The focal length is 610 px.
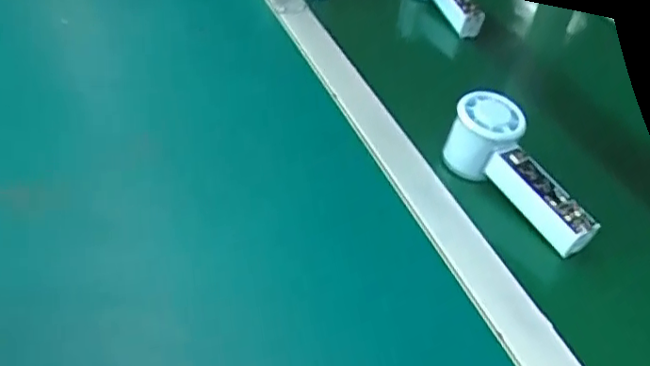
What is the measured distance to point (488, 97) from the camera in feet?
1.668

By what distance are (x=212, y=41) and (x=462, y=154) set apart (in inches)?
11.51

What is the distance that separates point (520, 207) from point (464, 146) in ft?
0.220

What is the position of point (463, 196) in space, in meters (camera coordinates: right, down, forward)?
(0.121, 0.012, 0.533)

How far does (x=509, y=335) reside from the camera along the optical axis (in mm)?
418

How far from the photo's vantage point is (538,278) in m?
0.491

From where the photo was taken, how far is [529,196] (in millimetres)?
491

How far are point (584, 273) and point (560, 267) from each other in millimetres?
26

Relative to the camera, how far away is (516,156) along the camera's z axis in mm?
496

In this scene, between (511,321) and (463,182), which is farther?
(463,182)

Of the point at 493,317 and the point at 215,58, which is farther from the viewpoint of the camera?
the point at 493,317

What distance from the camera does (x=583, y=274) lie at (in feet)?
1.616

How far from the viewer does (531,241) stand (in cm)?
49.4

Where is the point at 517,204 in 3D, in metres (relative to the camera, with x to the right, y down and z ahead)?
(0.156, 0.017, 0.495)

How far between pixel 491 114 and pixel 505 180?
2.17 inches

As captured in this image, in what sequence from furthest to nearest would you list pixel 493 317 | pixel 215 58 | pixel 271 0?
1. pixel 271 0
2. pixel 493 317
3. pixel 215 58

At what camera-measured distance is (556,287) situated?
48.6 centimetres

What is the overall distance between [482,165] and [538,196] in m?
0.052

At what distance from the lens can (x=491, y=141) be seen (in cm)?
49.3

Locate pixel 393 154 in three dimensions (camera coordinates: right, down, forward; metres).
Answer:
(0.060, -0.025, 0.538)

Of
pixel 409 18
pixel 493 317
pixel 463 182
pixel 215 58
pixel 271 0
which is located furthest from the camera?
pixel 409 18

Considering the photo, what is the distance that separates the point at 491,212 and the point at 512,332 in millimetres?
125

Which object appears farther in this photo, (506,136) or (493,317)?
(506,136)
